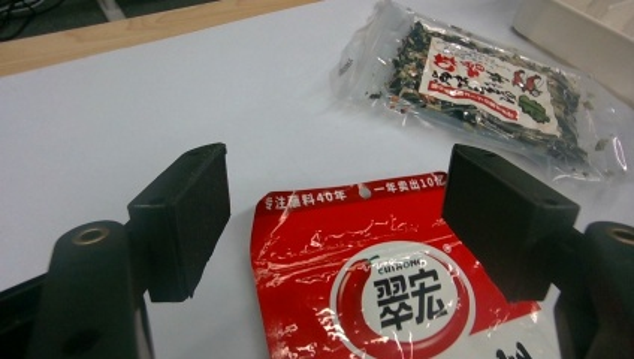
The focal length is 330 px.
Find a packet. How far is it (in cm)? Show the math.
Pixel: (522, 106)
Endpoints: (350, 42), (622, 148)
Apparent size = √((622 − 350)² + (148 − 42)²) = 292 px
Physical size ≈ 24.9 cm
Depth = focal length × physical size / apparent size = 330 × 24.9 / 292 = 28.1 cm
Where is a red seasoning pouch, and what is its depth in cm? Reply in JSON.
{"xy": [377, 289], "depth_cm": 17.8}
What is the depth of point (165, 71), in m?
0.260
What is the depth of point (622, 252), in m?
0.062
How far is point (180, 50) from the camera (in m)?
0.278
